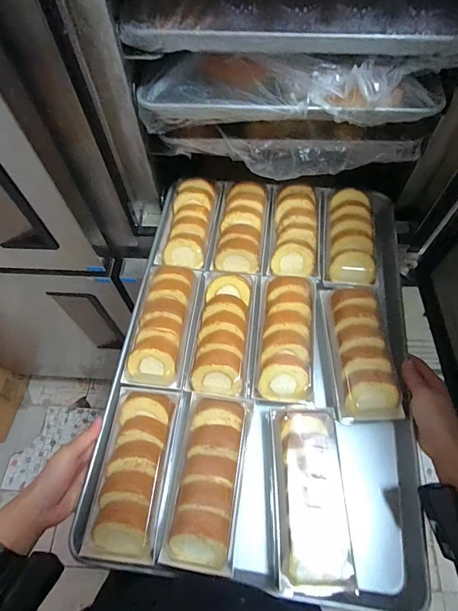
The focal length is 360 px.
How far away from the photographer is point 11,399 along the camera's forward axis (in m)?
1.38

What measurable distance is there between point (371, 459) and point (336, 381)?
0.11 m

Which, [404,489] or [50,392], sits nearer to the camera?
[404,489]

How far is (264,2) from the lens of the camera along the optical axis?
41.3 cm

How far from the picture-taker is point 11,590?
1.155ft

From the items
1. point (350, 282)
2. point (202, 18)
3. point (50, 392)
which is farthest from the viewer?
point (50, 392)

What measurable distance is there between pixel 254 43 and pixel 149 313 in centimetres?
36.2

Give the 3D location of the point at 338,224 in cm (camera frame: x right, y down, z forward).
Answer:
(17.7, -13.1, 58.4)

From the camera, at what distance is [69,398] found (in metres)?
1.45

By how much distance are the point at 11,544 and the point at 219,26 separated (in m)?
0.60

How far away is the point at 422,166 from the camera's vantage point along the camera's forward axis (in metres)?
0.57

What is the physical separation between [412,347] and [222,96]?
1.580 feet

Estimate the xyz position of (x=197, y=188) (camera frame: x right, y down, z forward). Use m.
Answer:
(-0.056, -0.205, 0.634)

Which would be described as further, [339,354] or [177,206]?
[177,206]

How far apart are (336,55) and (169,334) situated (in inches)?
15.99

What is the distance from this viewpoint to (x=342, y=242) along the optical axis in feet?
1.87

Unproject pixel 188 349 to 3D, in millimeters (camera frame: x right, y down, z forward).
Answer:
(-60, 64, 529)

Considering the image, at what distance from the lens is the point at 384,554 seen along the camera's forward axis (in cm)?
41.9

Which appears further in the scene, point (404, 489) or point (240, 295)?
point (240, 295)

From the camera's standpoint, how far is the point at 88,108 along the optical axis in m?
0.46

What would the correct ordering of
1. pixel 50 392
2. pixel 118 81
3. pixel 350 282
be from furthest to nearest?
pixel 50 392
pixel 350 282
pixel 118 81

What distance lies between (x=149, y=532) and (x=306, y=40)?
1.912ft

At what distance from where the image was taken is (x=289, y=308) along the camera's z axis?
0.52m
